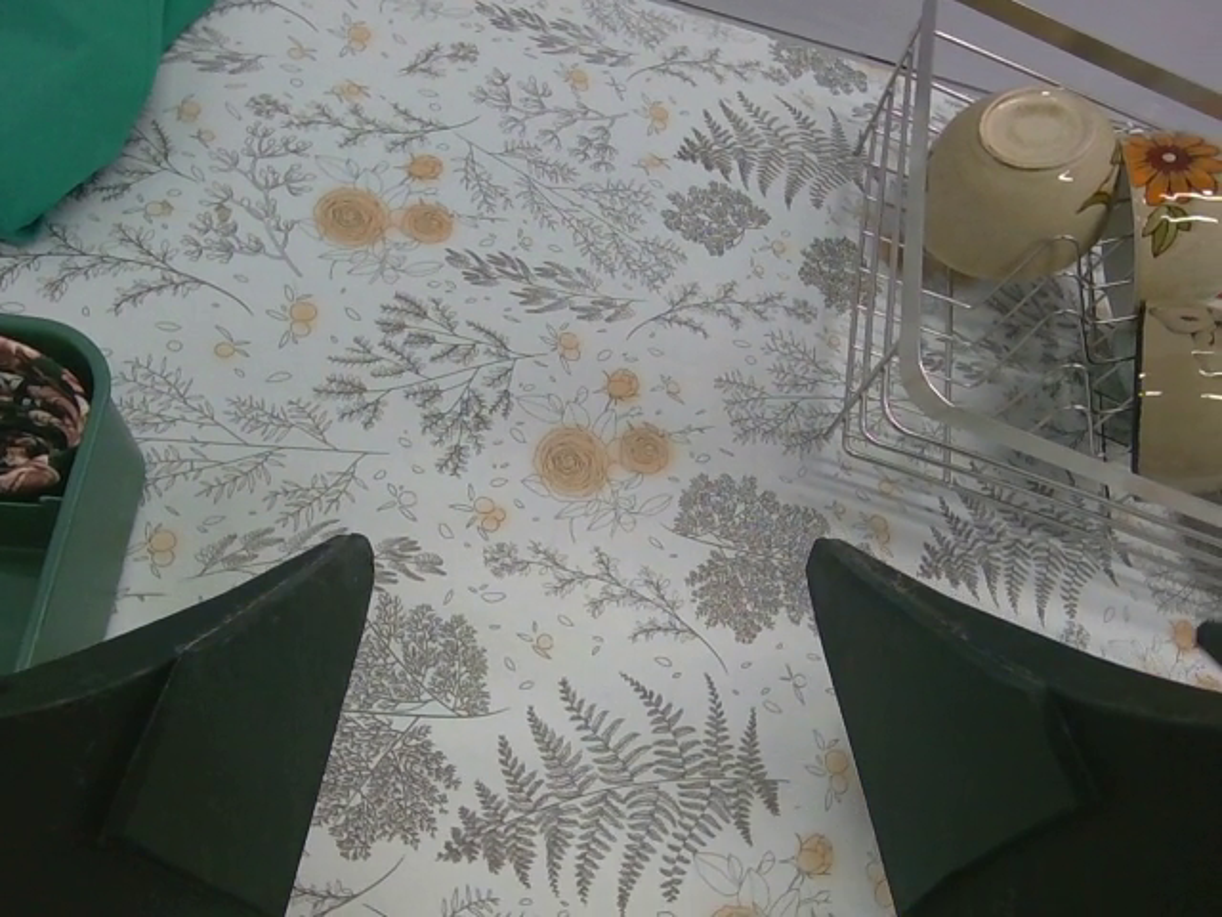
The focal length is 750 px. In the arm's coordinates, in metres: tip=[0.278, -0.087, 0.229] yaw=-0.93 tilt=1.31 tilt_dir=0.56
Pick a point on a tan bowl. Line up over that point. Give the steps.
Tan bowl: at (1024, 167)
Where the gripper would land: (460, 690)
Offset right in the image ≈ 0.270 m
Offset up in the image ≈ 0.270 m
Image right, in the arm's axes = (cos(yaw), sin(yaw)) = (cos(-0.93), sin(-0.93)) = (0.598, -0.802)
Image up, in the arm's axes = (-sin(yaw), cos(yaw)) = (0.802, 0.598)
Move = offset right × image right + offset up × image up = 0.270 × (0.598, -0.802) + 0.270 × (0.802, 0.598) = (0.378, -0.055) m
Goal = tip + move = (0.278, -0.087) + (0.378, -0.055) = (0.656, -0.142) m
Distance to move = √(0.378² + (-0.055)²) = 0.382 m
Lined up before moving (within 0.02 m)? 0.382 ≥ 0.02, so no
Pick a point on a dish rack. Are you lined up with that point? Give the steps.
Dish rack: at (986, 390)
Where the gripper would land: (460, 690)
Offset right in the image ≈ 0.320 m
Offset up in the image ≈ 0.197 m
Image right, in the arm's axes = (cos(yaw), sin(yaw)) = (cos(-0.93), sin(-0.93)) = (0.598, -0.802)
Image up, in the arm's axes = (-sin(yaw), cos(yaw)) = (0.802, 0.598)
Move = offset right × image right + offset up × image up = 0.320 × (0.598, -0.802) + 0.197 × (0.802, 0.598) = (0.349, -0.139) m
Goal = tip + move = (0.278, -0.087) + (0.349, -0.139) = (0.627, -0.226) m
Distance to move = √(0.349² + (-0.139)²) = 0.376 m
Lined up (within 0.02 m)? 0.376 ≥ 0.02, so no
